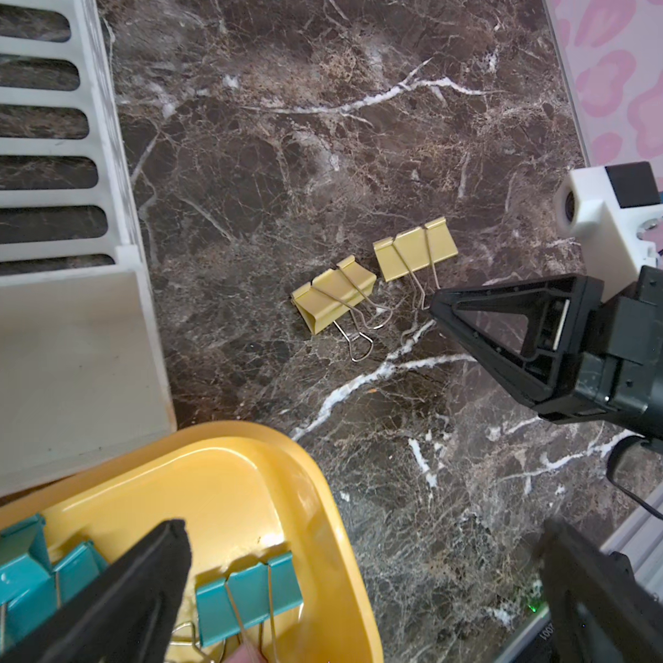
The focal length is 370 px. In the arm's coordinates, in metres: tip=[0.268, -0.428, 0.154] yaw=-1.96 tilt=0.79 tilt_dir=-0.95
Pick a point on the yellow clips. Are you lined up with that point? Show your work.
Yellow clips: pixel (332, 293)
Spot straight below the gripper: (254, 465)
Gap right in the picture ≈ 0.040 m
Gap up in the picture ≈ 0.094 m
Picture right, in the arm's axes = (cos(yaw), sin(yaw)) = (cos(-1.96), sin(-1.96)) = (-0.379, -0.925)
Picture up, in the arm's axes = (-sin(yaw), cos(yaw)) = (0.925, -0.379)
Move = gap right × picture right + gap up × picture up = 0.040 × (-0.379, -0.925) + 0.094 × (0.925, -0.379) = (0.072, -0.073) m
Goal = tip + move = (0.268, -0.428) + (0.072, -0.073) = (0.340, -0.501) m
Distance to move = √(0.072² + (-0.073)²) = 0.103 m
Lined up (within 0.02 m)? 0.103 ≥ 0.02, so no
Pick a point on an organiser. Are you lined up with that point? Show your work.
Organiser: pixel (5, 345)
Spot straight below the gripper: (254, 465)
Gap right in the picture ≈ -0.113 m
Gap up in the picture ≈ 0.057 m
Picture right, in the arm's axes = (cos(yaw), sin(yaw)) = (cos(-1.96), sin(-1.96)) = (-0.379, -0.925)
Picture up, in the arm's axes = (-sin(yaw), cos(yaw)) = (0.925, -0.379)
Move = gap right × picture right + gap up × picture up = -0.113 × (-0.379, -0.925) + 0.057 × (0.925, -0.379) = (0.096, 0.083) m
Goal = tip + move = (0.268, -0.428) + (0.096, 0.083) = (0.364, -0.345) m
Distance to move = √(0.096² + 0.083²) = 0.127 m
Lined up (within 0.02 m)? 0.127 ≥ 0.02, so no
